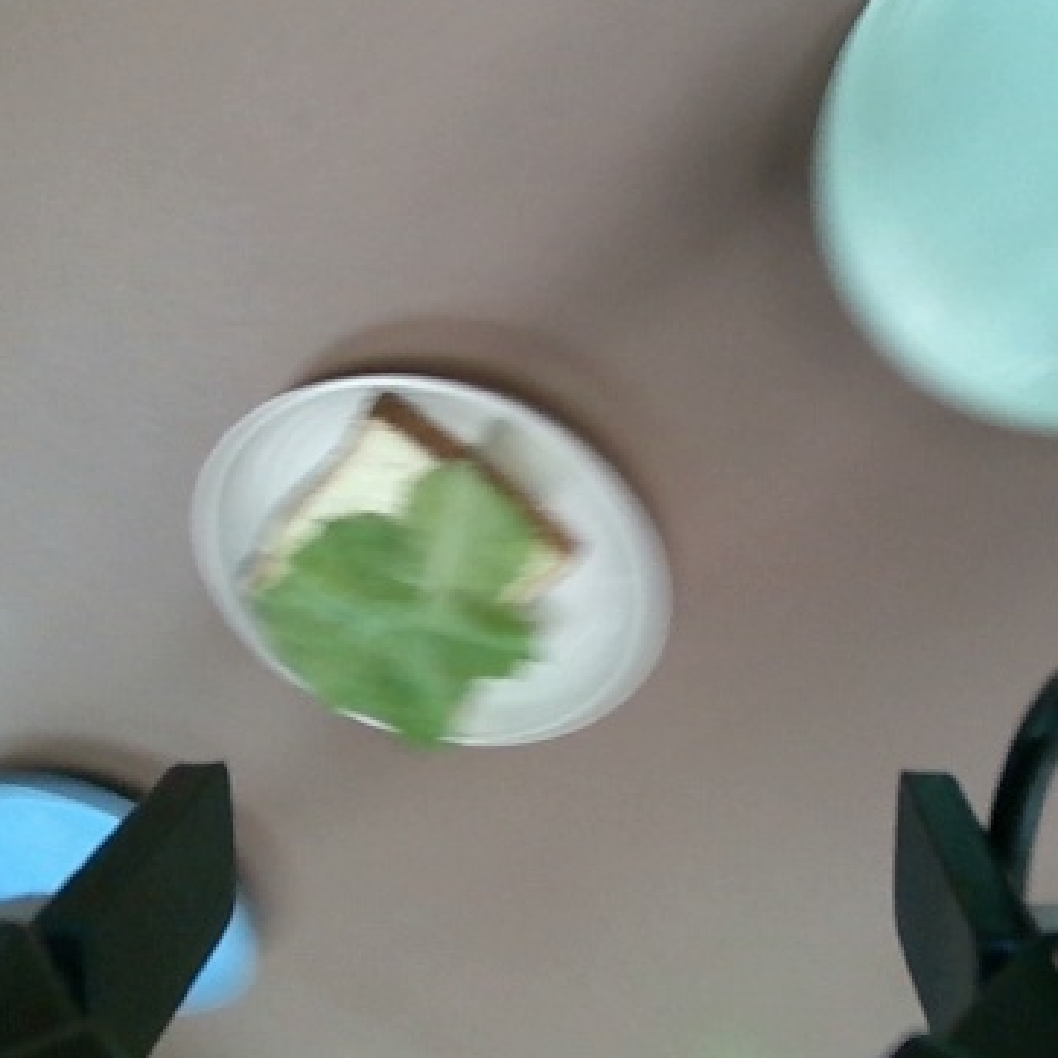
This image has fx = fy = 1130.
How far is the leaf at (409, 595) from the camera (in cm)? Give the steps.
Physical size ≈ 9.8 cm
Edge pixels: (341, 519), (483, 678)
Size in the image = sqrt((483 - 341)^2 + (678 - 519)^2) = 213 px
Depth = focal length * physical size / size in the image = 1130 * 9.8 / 213 = 52.0 cm
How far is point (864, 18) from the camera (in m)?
0.34
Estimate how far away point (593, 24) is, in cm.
37.6
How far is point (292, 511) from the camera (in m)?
0.48
